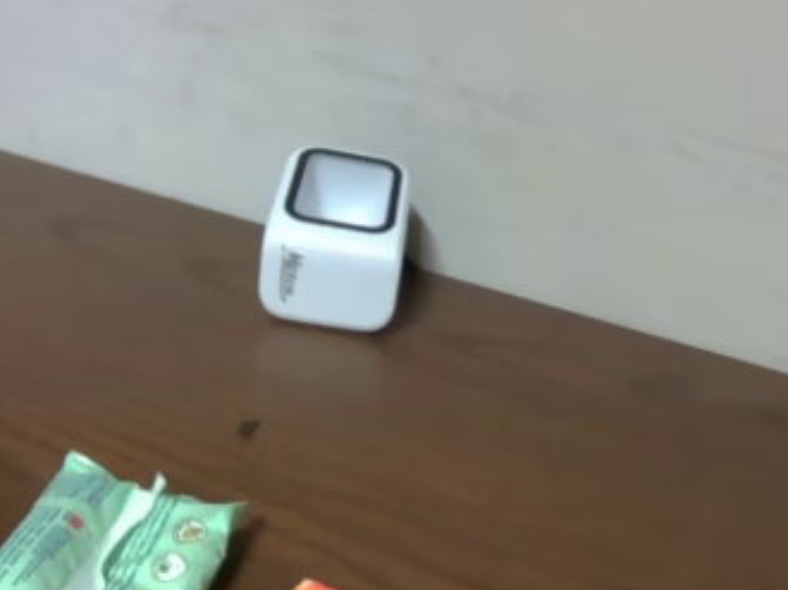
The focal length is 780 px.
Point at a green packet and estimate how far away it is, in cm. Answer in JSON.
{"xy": [27, 588], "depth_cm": 25.6}
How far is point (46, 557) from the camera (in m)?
0.27
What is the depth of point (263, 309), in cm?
51.7
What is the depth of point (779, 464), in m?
0.49
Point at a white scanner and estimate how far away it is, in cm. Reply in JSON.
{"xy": [335, 237], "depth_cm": 48.9}
